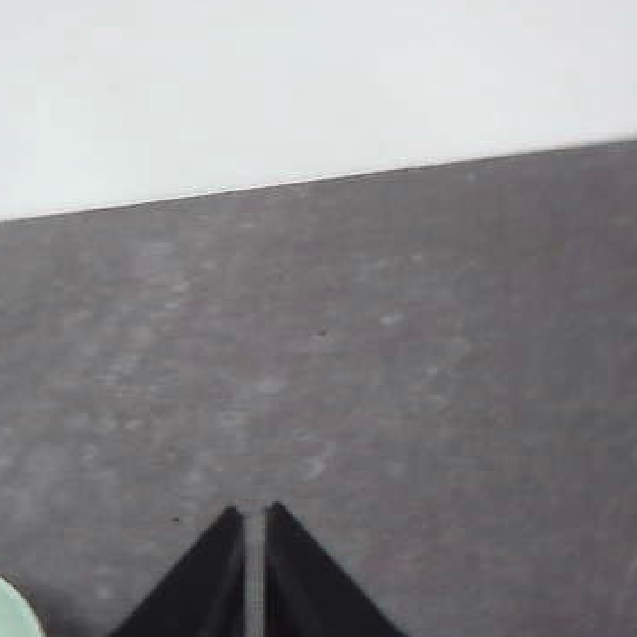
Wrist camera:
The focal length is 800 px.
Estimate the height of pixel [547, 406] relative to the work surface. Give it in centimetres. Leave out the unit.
0.0
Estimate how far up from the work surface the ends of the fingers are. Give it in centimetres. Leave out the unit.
14.2
